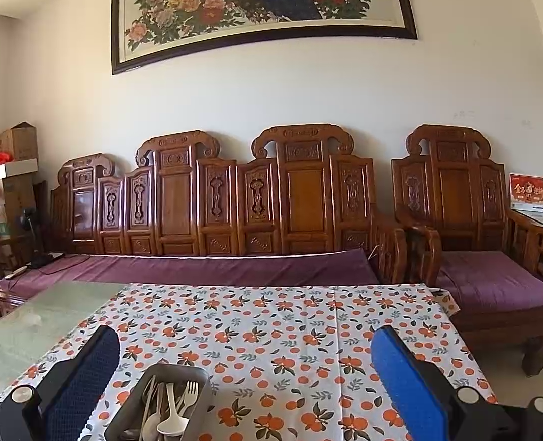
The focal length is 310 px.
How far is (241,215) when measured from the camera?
5.255ft

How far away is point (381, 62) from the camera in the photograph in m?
1.432

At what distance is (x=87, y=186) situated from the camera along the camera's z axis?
69.85 inches

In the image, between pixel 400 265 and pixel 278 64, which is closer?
pixel 400 265

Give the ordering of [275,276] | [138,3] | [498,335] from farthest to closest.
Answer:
1. [138,3]
2. [275,276]
3. [498,335]

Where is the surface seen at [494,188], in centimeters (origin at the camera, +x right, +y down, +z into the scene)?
(123.0, -19.9, 137.1)

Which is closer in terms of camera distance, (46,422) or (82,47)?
(46,422)

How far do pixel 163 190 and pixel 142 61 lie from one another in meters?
0.834

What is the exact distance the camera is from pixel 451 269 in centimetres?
114.5

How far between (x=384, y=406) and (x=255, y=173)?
132.2 centimetres

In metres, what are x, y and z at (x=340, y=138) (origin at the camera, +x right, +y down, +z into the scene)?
(0.351, -0.418, 1.512)

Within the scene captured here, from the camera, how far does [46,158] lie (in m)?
1.850

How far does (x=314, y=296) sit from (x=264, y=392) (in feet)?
1.311

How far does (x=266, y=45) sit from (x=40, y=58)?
1803 millimetres

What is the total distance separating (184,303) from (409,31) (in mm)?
1715

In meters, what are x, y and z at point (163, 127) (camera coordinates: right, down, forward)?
(-0.624, -0.554, 1.685)

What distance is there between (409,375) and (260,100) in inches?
64.93

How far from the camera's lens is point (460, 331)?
0.900m

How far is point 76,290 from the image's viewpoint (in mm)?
950

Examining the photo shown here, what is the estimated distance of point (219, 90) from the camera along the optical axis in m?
1.596

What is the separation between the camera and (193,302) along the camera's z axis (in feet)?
2.835

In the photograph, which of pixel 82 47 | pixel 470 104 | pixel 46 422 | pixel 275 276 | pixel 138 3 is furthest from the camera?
pixel 82 47

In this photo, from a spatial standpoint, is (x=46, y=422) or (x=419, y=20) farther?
(x=419, y=20)
